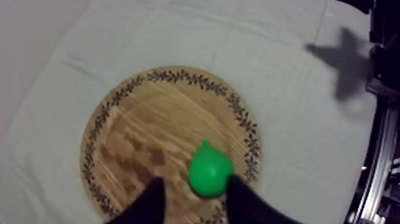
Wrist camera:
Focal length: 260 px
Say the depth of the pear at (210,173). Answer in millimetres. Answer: 393
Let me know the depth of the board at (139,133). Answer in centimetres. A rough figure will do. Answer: 47
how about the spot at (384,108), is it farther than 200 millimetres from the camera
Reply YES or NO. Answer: YES
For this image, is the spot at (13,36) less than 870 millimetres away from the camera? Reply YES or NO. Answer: YES
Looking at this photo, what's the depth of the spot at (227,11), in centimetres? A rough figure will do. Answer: 54
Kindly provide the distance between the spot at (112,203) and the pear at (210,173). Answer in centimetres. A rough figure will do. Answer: 19
